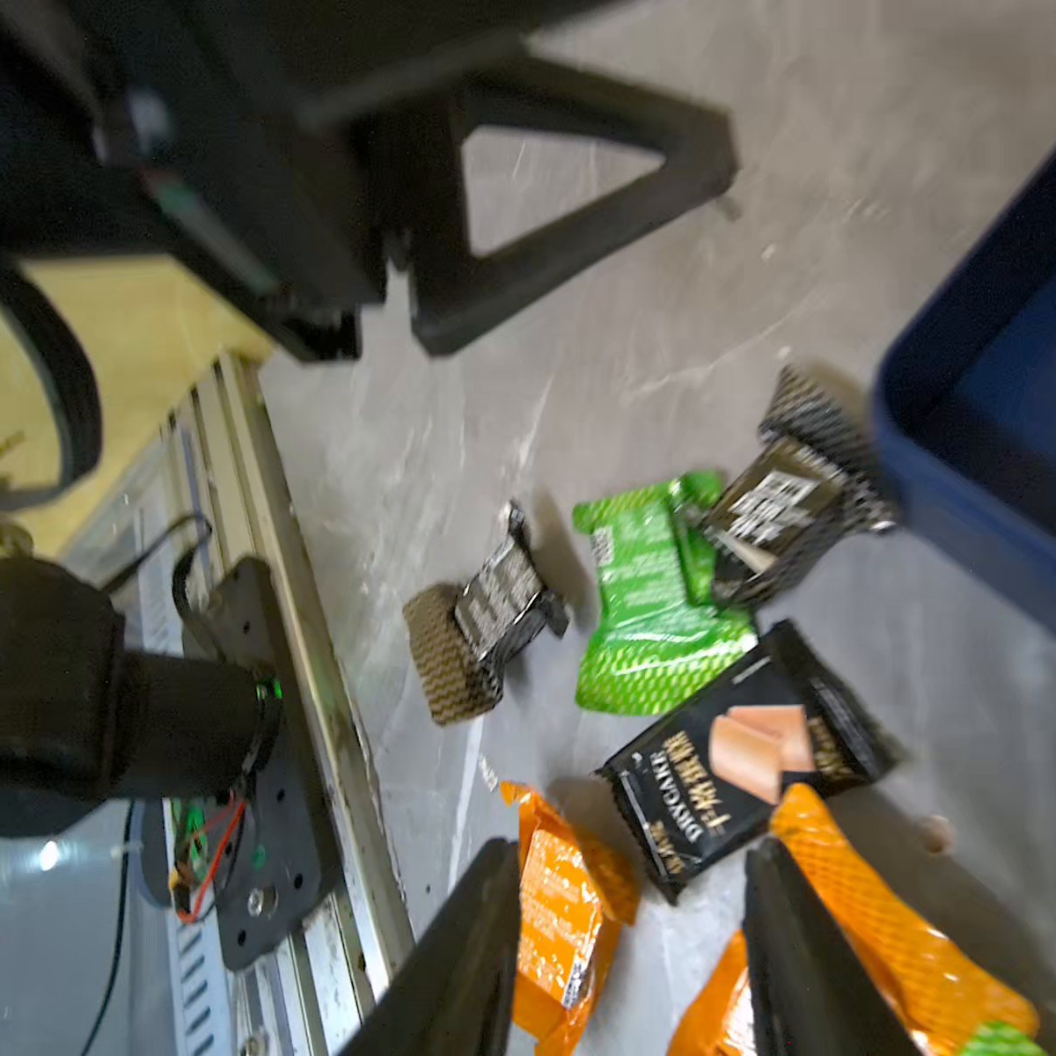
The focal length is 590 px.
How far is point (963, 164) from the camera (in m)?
0.228
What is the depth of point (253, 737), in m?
0.290
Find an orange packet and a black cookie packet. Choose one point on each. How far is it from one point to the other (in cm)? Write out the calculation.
Orange packet: pixel (576, 877), depth ~ 19.2 cm
Black cookie packet: pixel (775, 723), depth ~ 18.4 cm
Difference across the image ~ 7.9 cm
Depth difference = 19.2 - 18.4 = 0.8 cm
Straight-line distance = sqrt(difference across the image**2 + depth difference**2) = sqrt(7.9**2 + 0.8**2) = 7.9 cm
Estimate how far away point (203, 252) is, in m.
0.082
